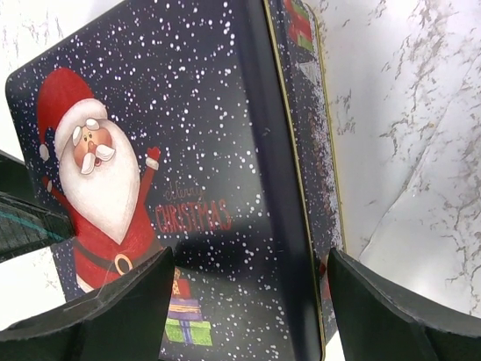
gripper to the Santa tin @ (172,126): go left or go right?
left

How far forward until the jaws are level with the Santa tin (inches)?
1.2

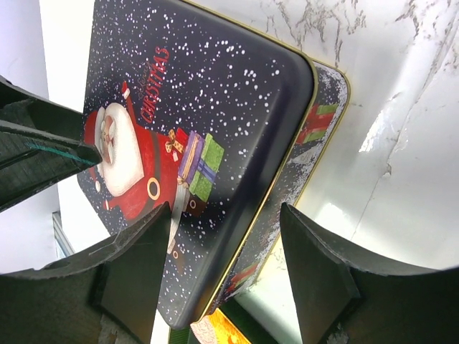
How far forward until the jaws are level with the Santa tin @ (211,120) (inches)?
0.7

